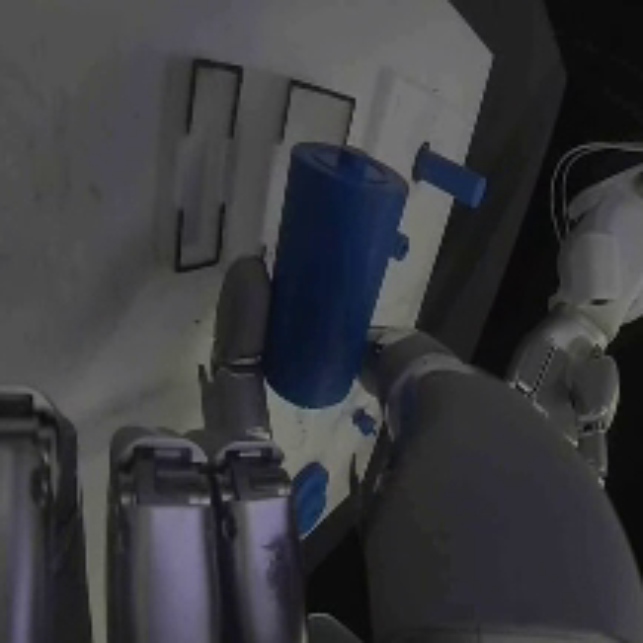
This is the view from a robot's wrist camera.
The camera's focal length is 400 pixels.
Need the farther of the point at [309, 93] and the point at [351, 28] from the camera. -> The point at [351, 28]
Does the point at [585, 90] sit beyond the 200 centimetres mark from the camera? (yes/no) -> No
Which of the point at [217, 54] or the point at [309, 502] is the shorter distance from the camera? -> The point at [217, 54]
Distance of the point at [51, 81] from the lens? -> ~8.4 centimetres
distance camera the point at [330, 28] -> ~15.4 centimetres
